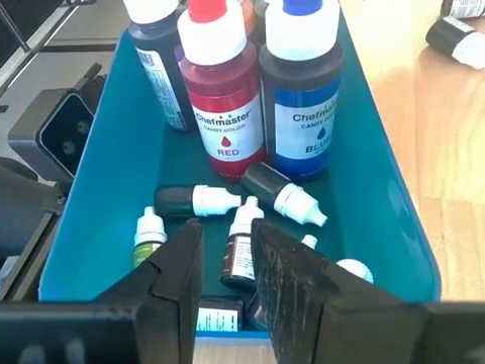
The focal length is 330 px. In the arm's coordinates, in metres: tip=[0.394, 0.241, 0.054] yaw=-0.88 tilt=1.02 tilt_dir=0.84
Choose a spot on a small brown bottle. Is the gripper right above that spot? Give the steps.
Small brown bottle: at (237, 248)
Spot straight below the gripper: (248, 284)
Error right in the image ≈ -0.003 m
Error up in the image ≈ 0.017 m
Image right, in the arm's axes = (cos(yaw), sin(yaw)) = (cos(-0.88), sin(-0.88)) = (0.637, -0.771)
Image up, in the arm's axes = (-sin(yaw), cos(yaw)) = (0.771, 0.637)
Move = error right × image right + error up × image up = -0.003 × (0.637, -0.771) + 0.017 × (0.771, 0.637) = (0.011, 0.013) m
Goal = tip + move = (0.394, 0.241) + (0.011, 0.013) = (0.405, 0.254) m
Distance to move = √(0.011² + 0.013²) = 0.017 m
Lined up (within 0.02 m)? 0.017 < 0.02, so yes
